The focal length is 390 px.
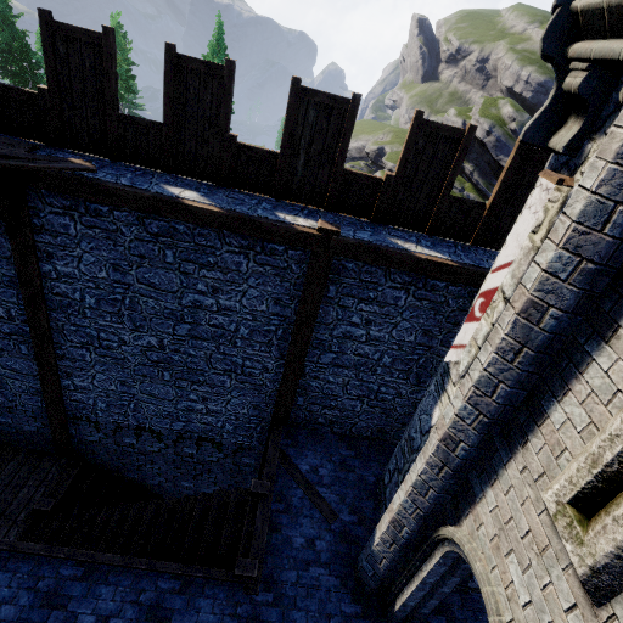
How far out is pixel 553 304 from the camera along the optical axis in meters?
3.46

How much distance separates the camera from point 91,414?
955 centimetres

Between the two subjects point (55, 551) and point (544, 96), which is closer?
point (55, 551)

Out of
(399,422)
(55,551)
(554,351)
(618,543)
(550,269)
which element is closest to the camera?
(618,543)

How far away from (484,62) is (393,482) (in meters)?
82.2

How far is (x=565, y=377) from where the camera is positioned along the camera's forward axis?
3.67 m

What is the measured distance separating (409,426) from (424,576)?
2552 millimetres

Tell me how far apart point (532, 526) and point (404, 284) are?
13.9 ft

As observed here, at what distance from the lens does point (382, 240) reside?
6780 millimetres

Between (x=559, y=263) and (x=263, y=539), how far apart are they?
6.64 meters

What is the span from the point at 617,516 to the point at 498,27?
94564 millimetres

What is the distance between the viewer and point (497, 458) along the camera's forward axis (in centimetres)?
448

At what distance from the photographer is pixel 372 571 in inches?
256

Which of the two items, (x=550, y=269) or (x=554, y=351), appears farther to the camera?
(x=554, y=351)

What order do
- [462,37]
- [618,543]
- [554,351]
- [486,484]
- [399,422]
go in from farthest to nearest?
1. [462,37]
2. [399,422]
3. [486,484]
4. [554,351]
5. [618,543]

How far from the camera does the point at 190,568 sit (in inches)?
258

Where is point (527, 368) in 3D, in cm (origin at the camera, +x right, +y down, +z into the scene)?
(214, 56, 381)

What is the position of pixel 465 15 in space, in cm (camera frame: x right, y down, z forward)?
(3149, -6055, 7686)

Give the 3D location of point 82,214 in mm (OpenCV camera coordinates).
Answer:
(-3886, -1652, 6685)

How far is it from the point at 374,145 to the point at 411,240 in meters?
59.9

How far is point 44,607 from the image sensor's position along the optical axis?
588cm

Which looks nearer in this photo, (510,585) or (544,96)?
(510,585)

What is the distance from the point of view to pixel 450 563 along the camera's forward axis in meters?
5.32
